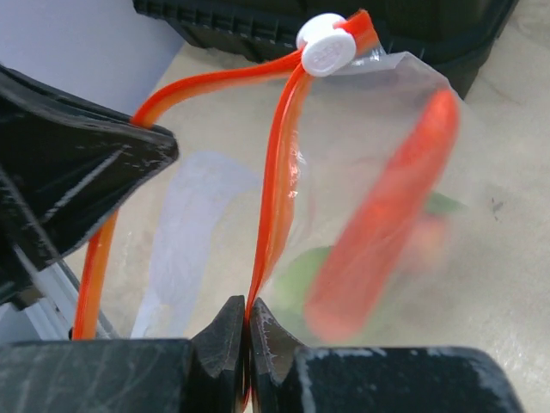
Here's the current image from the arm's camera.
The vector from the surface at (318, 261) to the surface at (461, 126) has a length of 19.4cm.
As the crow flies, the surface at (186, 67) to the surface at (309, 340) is 41.7cm.
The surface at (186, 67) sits 54.8cm from the camera.
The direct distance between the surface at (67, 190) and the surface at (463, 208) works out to 33.3cm.
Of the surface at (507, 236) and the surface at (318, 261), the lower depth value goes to the surface at (507, 236).
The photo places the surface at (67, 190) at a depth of 14.4cm.
